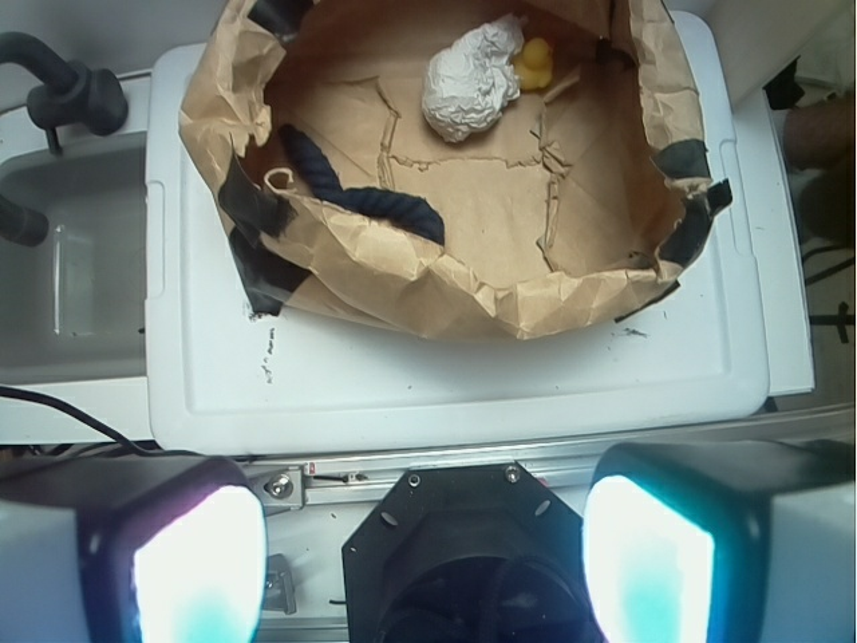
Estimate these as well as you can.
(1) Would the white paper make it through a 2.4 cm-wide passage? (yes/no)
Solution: No.
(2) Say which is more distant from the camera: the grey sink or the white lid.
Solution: The grey sink.
